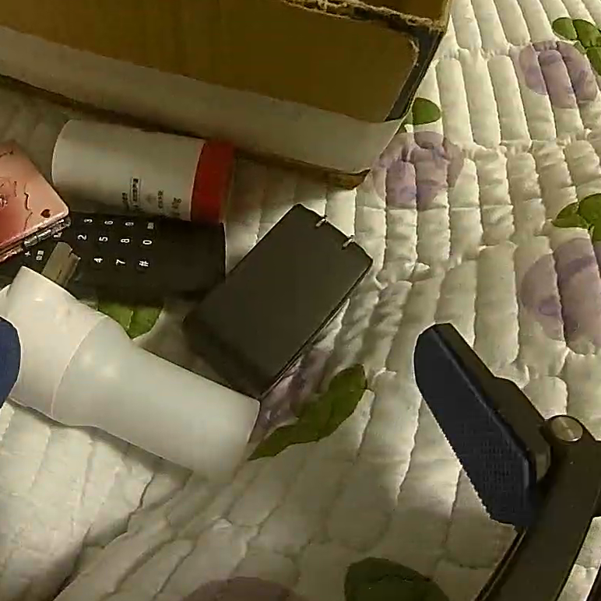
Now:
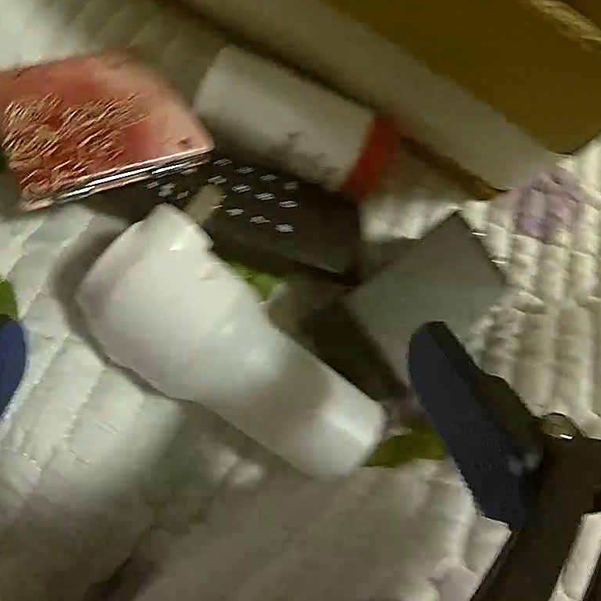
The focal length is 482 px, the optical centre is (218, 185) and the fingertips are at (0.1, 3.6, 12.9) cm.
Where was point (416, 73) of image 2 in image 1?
[227, 96]
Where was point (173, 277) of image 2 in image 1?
[38, 326]
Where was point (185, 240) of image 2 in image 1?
[43, 294]
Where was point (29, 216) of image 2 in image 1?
out of view
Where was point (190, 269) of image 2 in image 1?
[48, 314]
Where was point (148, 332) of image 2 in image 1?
[31, 375]
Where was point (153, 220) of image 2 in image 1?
[15, 284]
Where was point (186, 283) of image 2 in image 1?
[48, 330]
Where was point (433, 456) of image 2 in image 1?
[304, 440]
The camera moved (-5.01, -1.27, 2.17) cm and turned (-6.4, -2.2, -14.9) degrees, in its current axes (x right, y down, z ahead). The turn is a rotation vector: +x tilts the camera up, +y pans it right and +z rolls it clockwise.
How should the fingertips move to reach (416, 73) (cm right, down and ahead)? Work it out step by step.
Match in image 1: (227, 96)
Lens distortion: too large to triangulate
Estimated depth ≈ 15.4 cm
Right of the camera ≈ 6.9 cm
Down from the camera ≈ -3.9 cm
Offset = (right, down, depth) − fingertips = (6.9, -3.9, 15.4) − (0.1, 3.6, 12.9) = (6.8, -7.5, 2.5) cm
Between the fingers? no
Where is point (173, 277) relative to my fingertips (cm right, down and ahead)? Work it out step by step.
Match in image 1: (38, 326)
Lens distortion: too large to triangulate
Estimated depth ≈ 13.1 cm
Right of the camera = (x − centre x) × depth ÷ focal length = (173 − 218) × 13.1 ÷ 482 = -1.2 cm
Down from the camera = (y − centre y) × depth ÷ focal length = (277 − 185) × 13.1 ÷ 482 = 2.5 cm
Offset = (right, down, depth) − fingertips = (-1.2, 2.5, 13.1) − (0.1, 3.6, 12.9) = (-1.3, -1.1, 0.2) cm
Between the fingers? maybe
